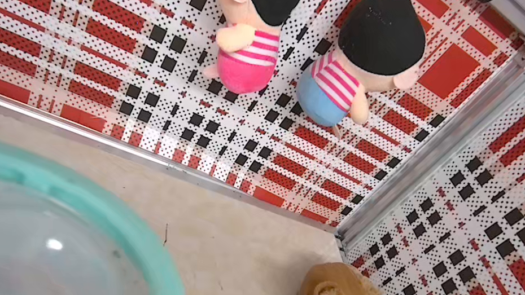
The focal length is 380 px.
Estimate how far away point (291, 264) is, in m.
0.650
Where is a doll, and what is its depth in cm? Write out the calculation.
Pixel: (374, 59)
Edges: (338, 42), (397, 88)
Apparent size = √((397 − 338)² + (88 − 42)²) = 75 px
Actual size ≈ 9.3 cm
Distance = focal length × actual size / apparent size = 380 × 9.3 / 75 = 47.1 cm
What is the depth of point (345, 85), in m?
0.494
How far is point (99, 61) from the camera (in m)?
0.559
